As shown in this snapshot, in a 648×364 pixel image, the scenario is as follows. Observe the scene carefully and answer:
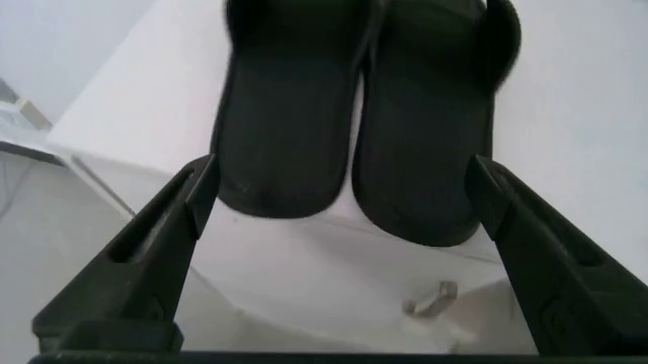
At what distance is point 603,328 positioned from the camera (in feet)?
0.21

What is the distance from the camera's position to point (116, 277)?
0.07 metres

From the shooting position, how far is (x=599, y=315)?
0.212 ft

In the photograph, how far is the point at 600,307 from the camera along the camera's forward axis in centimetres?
6.5

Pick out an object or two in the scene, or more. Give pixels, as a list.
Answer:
- metal handle [432,305]

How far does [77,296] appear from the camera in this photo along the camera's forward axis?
0.213 feet

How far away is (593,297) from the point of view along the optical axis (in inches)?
2.64
